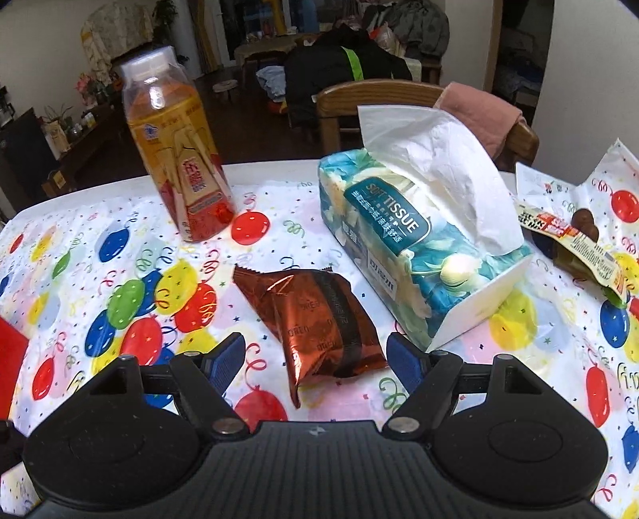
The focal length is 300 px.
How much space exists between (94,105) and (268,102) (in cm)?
190.5

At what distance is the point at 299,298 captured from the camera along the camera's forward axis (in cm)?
17.1

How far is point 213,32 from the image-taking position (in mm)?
3269

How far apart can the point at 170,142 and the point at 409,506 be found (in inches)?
9.82

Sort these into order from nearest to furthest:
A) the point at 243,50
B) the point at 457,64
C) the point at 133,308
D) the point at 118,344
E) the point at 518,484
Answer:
the point at 518,484 → the point at 118,344 → the point at 133,308 → the point at 457,64 → the point at 243,50

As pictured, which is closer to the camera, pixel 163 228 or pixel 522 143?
pixel 163 228

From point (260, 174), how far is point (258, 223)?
0.087 meters

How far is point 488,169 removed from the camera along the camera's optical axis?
14.5 centimetres

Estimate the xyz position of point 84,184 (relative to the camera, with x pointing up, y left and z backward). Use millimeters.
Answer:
(686, 1927, -1885)

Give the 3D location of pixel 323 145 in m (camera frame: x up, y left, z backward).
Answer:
(0.254, -0.017, -0.595)

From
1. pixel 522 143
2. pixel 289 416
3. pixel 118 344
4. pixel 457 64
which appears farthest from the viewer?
pixel 457 64

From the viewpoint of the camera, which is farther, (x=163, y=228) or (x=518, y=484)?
(x=163, y=228)

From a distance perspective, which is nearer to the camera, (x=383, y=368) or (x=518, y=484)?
(x=518, y=484)

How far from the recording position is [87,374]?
19.2cm

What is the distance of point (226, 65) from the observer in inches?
146.34

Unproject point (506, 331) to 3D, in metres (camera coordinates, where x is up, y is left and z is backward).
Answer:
(-0.050, -0.146, -0.191)

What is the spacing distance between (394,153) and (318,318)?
128 millimetres

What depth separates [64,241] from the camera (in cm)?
31.2

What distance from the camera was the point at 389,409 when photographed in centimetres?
17.3

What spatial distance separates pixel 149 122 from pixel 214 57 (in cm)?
474.0

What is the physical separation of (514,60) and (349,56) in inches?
100.34

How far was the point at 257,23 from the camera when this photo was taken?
10.514ft

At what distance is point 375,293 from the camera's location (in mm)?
228
